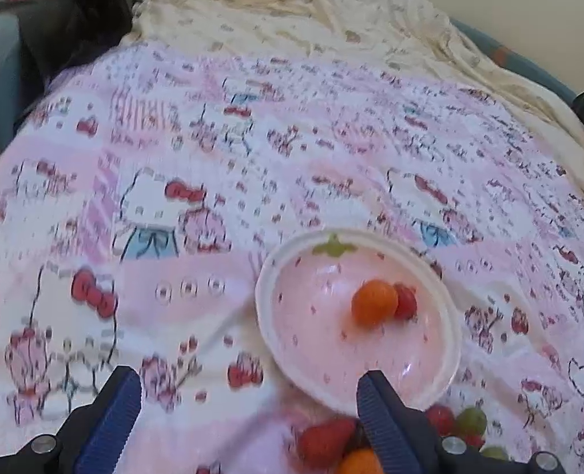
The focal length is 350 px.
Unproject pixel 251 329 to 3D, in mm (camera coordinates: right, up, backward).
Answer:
(-32, -74, -276)

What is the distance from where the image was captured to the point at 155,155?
1.286 feet

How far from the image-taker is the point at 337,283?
34.2 centimetres

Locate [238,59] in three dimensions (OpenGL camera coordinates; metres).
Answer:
(-0.111, 0.420, -0.748)

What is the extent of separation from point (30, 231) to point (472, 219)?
20.23 inches

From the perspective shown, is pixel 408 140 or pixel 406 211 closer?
pixel 406 211

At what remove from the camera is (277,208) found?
37.3 cm

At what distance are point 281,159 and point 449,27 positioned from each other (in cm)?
122.6

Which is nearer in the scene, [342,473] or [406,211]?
[342,473]

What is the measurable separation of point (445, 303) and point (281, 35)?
0.909 m

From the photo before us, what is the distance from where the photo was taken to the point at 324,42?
3.172 feet

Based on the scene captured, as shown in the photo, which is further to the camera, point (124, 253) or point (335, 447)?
point (124, 253)

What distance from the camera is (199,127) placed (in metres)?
0.459

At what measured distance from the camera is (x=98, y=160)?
0.343 m

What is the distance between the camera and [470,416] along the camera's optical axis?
24.1 cm

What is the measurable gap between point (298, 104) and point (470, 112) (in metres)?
0.497

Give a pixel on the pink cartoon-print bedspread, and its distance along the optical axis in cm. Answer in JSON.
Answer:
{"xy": [187, 234], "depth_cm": 30.8}

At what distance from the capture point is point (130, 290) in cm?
26.2
